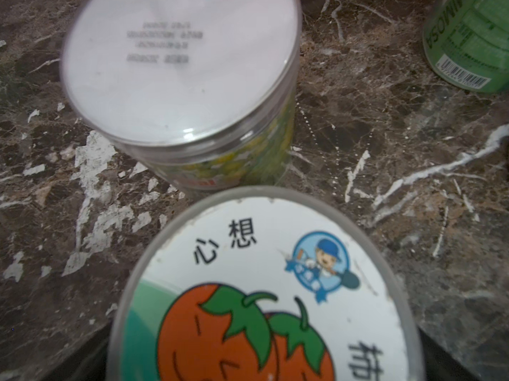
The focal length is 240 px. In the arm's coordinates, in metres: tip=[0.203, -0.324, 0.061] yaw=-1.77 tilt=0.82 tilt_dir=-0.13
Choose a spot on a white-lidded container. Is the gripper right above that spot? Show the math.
White-lidded container: at (179, 62)
Going straight down, the gripper lands at: (266, 299)
Error right in the picture ≈ -0.022 m
Error up in the picture ≈ 0.075 m
Picture right, in the arm's axes = (cos(yaw), sin(yaw)) = (cos(-1.77), sin(-1.77)) = (-0.198, -0.980)
Picture up, in the arm's axes = (-sin(yaw), cos(yaw)) = (0.980, -0.198)
Move = error right × picture right + error up × picture up = -0.022 × (-0.198, -0.980) + 0.075 × (0.980, -0.198) = (0.078, 0.007) m
New position = tip + move = (0.203, -0.324) + (0.078, 0.007) = (0.281, -0.317) m
Length of the move = √(0.078² + 0.007²) = 0.078 m
Lined up (within 0.02 m)? 0.078 ≥ 0.02, so no
